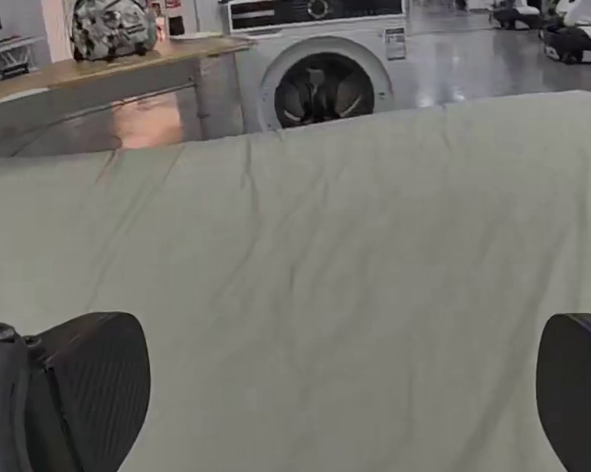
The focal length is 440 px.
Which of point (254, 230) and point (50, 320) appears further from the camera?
point (254, 230)

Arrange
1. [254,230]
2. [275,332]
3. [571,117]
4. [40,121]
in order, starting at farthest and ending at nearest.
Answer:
[40,121] > [571,117] > [254,230] > [275,332]

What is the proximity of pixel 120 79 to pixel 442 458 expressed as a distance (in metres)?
1.099

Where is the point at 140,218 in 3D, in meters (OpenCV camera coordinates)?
(-0.239, -0.019, 0.654)

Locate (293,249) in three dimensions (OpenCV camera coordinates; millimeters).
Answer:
(-3, 17, 540)

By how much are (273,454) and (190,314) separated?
0.187 metres

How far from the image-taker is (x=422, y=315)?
0.416m

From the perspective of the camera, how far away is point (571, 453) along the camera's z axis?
86 mm

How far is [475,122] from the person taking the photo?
81.8 centimetres

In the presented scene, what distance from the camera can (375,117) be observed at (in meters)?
0.916

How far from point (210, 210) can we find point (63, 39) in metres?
6.331

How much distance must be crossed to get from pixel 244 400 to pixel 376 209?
32.4 cm

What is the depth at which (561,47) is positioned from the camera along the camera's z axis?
3326 millimetres

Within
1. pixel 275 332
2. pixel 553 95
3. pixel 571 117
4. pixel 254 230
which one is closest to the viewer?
pixel 275 332

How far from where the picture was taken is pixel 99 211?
0.683 m

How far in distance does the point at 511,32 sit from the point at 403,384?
257.11 inches

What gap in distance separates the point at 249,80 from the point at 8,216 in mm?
934

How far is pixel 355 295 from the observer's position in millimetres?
459

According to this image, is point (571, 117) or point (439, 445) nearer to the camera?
point (439, 445)

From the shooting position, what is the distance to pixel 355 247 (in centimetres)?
52.8

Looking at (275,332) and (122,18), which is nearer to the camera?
(275,332)

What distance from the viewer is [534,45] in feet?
14.296

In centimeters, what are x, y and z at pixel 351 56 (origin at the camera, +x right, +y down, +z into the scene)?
(18.3, -59.0, 134.0)
